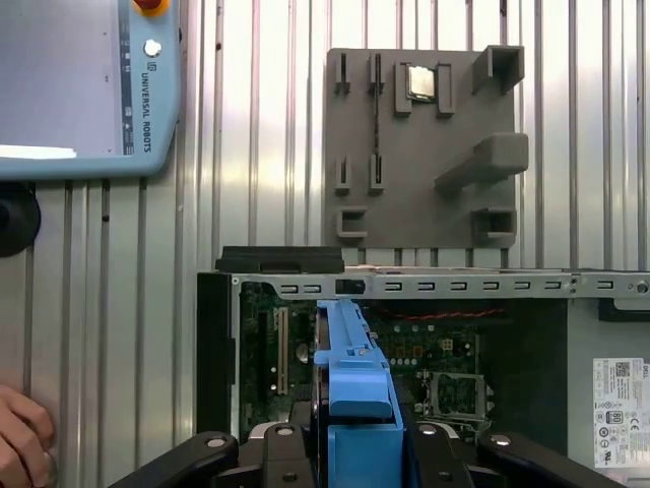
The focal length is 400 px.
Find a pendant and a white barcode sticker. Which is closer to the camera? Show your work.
Pendant: at (92, 92), depth ~ 40.5 cm
White barcode sticker: at (620, 400), depth ~ 28.5 cm
Compare the depths: 28.5 < 40.5
Closer: white barcode sticker
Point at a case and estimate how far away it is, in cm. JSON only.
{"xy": [599, 337], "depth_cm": 28.6}
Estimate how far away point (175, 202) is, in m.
0.437
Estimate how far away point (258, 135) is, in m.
0.442
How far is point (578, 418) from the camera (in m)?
0.284
